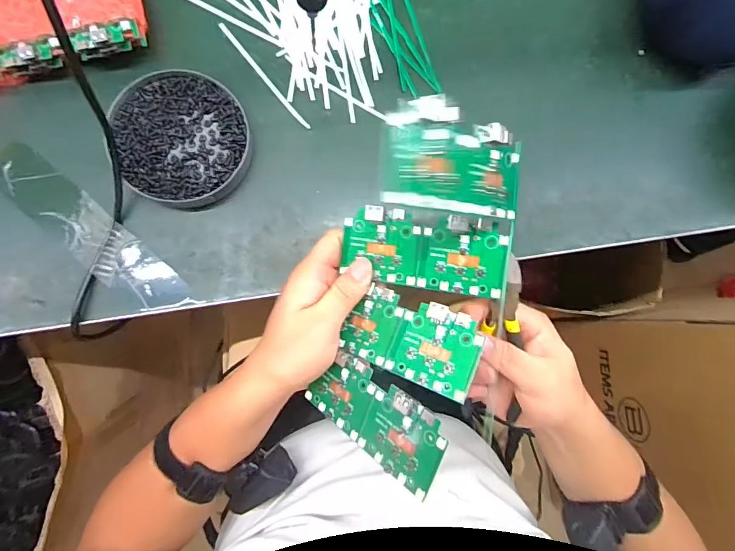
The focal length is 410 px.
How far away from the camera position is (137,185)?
33.1 cm

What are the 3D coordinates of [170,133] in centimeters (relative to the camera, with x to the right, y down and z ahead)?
(-16.6, -12.1, 34.5)

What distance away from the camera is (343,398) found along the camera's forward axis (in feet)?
0.969

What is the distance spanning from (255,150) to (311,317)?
0.175m

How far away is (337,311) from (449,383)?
89 mm

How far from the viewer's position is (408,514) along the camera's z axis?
1.085 feet

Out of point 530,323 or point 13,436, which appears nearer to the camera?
point 530,323

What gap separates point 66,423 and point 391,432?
0.372 m

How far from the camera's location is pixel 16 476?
81.5 cm

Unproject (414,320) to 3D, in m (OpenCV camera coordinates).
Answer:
(0.033, 0.031, 0.286)

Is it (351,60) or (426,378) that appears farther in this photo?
(351,60)

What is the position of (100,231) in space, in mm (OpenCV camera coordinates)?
(-225, -37, 344)

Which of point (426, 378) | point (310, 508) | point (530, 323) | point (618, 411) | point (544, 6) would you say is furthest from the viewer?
point (618, 411)

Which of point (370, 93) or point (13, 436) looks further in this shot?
point (13, 436)

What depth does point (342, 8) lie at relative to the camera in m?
0.386

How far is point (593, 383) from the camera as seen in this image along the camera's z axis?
32.35 inches

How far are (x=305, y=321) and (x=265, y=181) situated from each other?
0.151 m

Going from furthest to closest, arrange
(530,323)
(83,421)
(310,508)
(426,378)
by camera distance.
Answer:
(83,421), (310,508), (530,323), (426,378)

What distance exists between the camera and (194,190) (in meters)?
0.342

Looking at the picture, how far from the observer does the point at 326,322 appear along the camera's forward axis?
0.282 m

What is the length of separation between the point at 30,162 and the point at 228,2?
0.729ft

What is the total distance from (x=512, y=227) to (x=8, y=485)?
106.9cm

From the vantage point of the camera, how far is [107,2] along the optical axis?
32.5 cm
